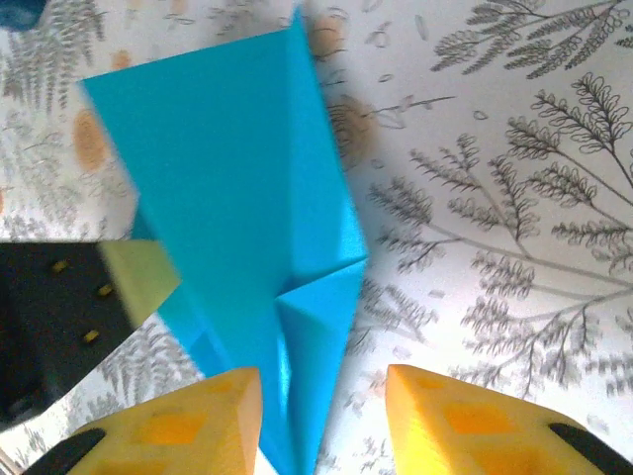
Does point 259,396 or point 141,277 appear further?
point 141,277

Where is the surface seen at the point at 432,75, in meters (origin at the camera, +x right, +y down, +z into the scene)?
(0.038, -0.054, 0.127)

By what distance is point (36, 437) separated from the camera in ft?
1.183

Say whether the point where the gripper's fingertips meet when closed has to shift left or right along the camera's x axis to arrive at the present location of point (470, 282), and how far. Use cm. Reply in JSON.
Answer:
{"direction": "right", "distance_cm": 4.9}

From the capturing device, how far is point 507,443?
0.058 meters

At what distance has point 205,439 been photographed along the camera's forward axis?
6.0 cm

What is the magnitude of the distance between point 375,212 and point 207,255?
0.064 metres

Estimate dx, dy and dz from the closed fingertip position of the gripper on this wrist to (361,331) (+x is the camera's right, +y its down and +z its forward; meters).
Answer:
(0.016, 0.002, 0.060)

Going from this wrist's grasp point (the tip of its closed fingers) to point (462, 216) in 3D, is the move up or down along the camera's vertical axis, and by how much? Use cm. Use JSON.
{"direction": "up", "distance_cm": 4.3}

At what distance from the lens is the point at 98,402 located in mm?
283

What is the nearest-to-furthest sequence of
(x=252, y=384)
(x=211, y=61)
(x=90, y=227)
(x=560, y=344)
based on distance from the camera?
(x=252, y=384), (x=560, y=344), (x=211, y=61), (x=90, y=227)

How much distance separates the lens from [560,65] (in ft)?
0.354

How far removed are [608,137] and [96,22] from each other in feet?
0.881

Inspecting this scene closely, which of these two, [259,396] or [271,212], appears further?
[271,212]

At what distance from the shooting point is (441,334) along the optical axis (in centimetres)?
13.5

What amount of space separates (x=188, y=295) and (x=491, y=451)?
0.366ft

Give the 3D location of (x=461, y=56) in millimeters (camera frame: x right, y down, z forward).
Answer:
(45, -57, 122)

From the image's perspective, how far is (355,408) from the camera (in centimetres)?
15.9

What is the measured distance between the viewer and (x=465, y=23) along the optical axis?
120 millimetres

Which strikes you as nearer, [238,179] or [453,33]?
[453,33]

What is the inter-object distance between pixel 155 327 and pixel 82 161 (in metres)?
0.124

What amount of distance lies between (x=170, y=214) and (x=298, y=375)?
0.262 ft

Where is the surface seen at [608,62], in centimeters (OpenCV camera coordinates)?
(7.7, -4.7, 10.2)

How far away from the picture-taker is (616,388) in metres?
0.109

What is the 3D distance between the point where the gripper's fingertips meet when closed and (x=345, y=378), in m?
0.071

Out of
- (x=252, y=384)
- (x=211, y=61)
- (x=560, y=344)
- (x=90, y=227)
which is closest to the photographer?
(x=252, y=384)
